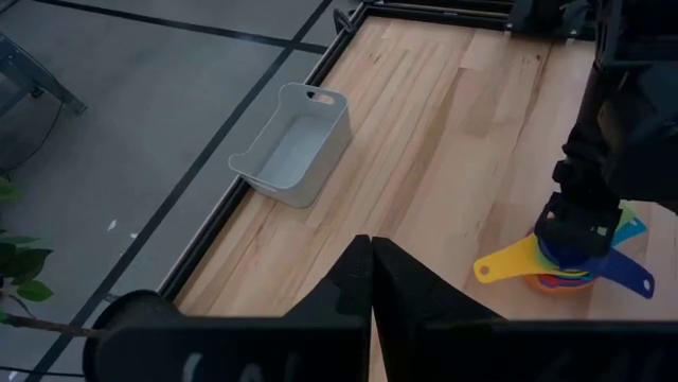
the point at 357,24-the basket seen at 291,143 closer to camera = basket seen at 291,143
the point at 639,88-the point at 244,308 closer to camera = point at 639,88
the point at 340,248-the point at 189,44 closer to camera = point at 340,248
